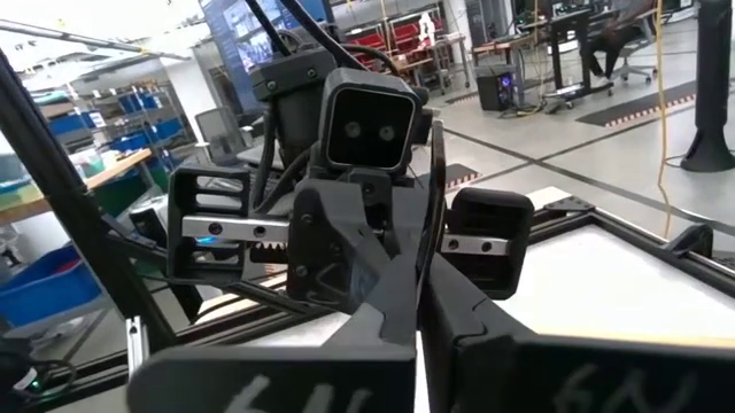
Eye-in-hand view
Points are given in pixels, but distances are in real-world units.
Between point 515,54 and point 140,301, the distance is 540.0 cm.
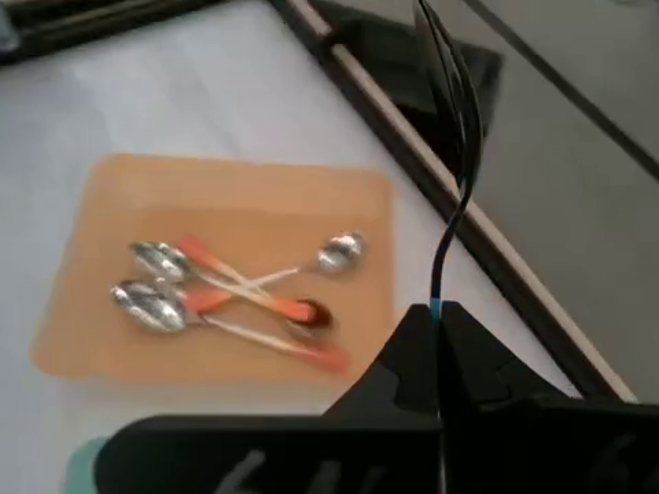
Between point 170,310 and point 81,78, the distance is 31.9 cm.
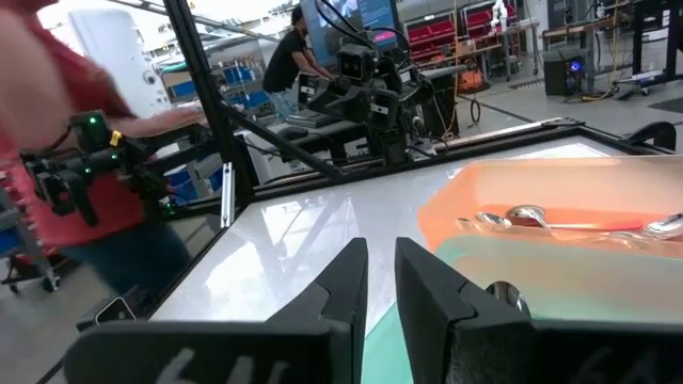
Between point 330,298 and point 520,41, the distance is 637.3 cm.
